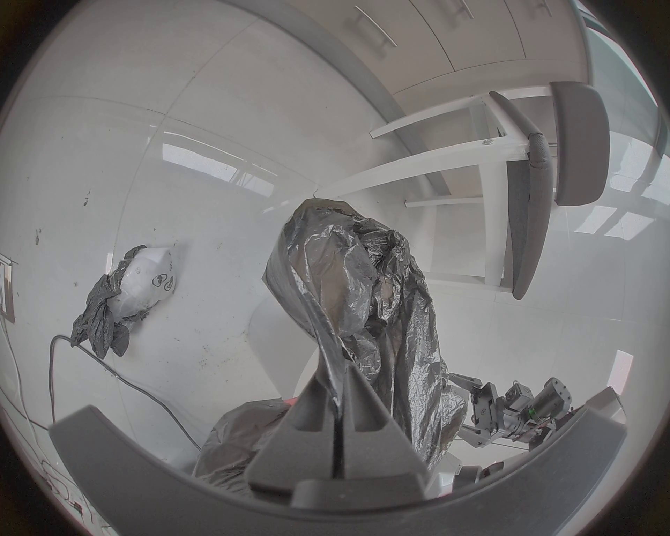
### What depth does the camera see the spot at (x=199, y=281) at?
Roughly 27.3cm

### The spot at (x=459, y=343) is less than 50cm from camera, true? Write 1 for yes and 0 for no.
0

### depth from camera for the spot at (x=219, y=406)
Roughly 29.4cm

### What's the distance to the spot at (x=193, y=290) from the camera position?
Roughly 26.6cm

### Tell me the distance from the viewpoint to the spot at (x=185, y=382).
Roughly 24.9cm

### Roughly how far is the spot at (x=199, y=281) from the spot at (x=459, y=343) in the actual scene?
Roughly 113.6cm

